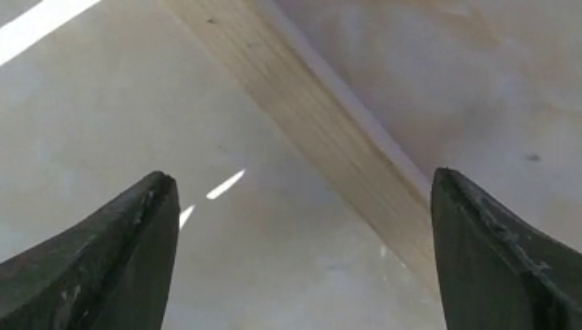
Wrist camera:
1. In this image, is point (18,243) over 100 mm away from the camera?
Yep
2. point (104,304) vs point (406,180), which is further away
Point (406,180)
3. Tell me the distance between the camera and point (463,105).
Around 179 mm
4. Give the depth of point (571,304) relative to the camera.
Around 80 mm
5. Need depth of point (388,128) from the camera.
Around 182 mm
6. how far away is point (565,165) from the camera in this shot
Around 184 mm
